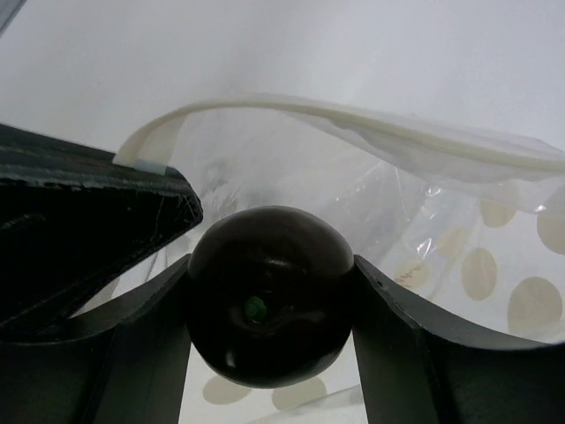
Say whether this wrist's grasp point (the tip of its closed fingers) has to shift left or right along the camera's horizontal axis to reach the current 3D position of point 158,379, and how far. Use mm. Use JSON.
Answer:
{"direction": "left", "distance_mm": 30}

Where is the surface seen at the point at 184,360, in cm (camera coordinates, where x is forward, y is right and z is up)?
(12.0, -3.4, -5.1)

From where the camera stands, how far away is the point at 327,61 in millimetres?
352

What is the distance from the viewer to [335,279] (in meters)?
0.11

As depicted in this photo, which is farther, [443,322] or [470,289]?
[470,289]

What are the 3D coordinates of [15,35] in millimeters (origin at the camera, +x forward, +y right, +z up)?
(387, -302, 203)

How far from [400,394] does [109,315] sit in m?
0.07

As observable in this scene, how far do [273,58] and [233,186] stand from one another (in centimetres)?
14.1

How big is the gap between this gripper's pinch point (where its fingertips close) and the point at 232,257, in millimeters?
42

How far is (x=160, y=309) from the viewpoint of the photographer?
95 mm

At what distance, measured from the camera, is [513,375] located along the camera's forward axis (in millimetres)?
46

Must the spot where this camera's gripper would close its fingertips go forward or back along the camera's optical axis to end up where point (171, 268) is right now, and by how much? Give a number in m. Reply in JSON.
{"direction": "back", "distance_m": 0.027}

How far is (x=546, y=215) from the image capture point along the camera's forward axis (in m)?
0.31

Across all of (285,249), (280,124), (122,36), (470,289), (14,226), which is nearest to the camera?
(14,226)

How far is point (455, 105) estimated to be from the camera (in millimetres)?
335

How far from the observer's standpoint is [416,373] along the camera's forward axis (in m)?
0.07

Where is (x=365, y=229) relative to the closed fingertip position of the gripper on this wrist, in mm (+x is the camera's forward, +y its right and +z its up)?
(167, 79, 7)

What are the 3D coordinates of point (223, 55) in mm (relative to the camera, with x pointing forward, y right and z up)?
(362, -62, 168)

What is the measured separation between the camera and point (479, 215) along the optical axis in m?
0.32

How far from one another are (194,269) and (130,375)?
0.04 m

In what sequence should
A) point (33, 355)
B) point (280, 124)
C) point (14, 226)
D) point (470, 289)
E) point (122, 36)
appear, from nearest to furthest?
point (33, 355) → point (14, 226) → point (470, 289) → point (280, 124) → point (122, 36)

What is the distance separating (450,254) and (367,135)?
135 millimetres

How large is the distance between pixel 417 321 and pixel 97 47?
1.419 ft

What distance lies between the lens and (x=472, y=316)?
305 millimetres

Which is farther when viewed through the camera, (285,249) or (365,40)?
(365,40)

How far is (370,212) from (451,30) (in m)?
0.21

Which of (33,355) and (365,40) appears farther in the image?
(365,40)
